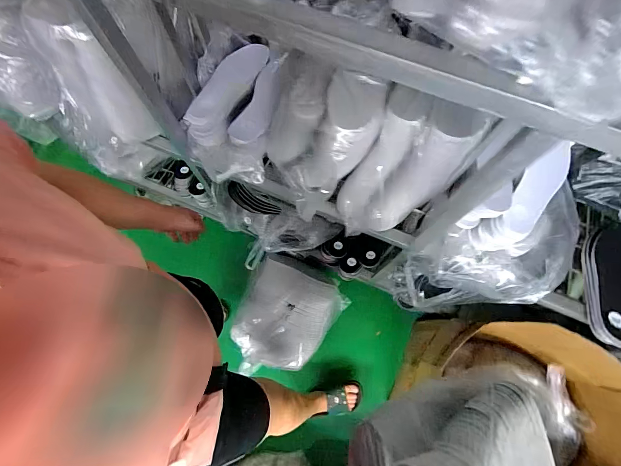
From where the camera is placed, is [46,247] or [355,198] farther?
[355,198]

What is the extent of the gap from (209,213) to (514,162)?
0.91 metres

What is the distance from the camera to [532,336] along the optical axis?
86.1 centimetres

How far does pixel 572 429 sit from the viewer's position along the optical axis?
842 millimetres

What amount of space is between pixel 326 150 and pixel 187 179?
0.71 meters

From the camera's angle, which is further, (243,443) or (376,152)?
(243,443)

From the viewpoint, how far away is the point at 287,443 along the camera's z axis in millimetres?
1081

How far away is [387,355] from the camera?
110.7cm

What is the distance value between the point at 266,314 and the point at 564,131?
0.82m

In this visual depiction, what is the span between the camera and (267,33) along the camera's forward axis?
293 mm

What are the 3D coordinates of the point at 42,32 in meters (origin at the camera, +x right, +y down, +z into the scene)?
(-0.406, -0.304, 0.474)

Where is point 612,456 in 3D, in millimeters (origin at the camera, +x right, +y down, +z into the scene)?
(739, 546, 764)

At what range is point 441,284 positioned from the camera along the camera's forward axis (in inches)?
23.58

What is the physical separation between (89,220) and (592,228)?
0.86 meters

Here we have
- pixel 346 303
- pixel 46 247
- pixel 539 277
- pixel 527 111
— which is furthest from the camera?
pixel 346 303

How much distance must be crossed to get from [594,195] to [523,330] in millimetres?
405

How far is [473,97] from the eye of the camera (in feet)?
0.89

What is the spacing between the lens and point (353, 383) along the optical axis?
1064 mm

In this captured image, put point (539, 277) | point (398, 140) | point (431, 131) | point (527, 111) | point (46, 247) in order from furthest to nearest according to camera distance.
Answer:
point (539, 277), point (398, 140), point (431, 131), point (527, 111), point (46, 247)

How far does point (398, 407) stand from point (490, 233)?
1.008 ft

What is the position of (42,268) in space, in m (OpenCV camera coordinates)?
(-0.160, 0.021, 0.187)

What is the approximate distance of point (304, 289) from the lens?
0.94m

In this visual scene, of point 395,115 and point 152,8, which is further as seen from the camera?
point 152,8
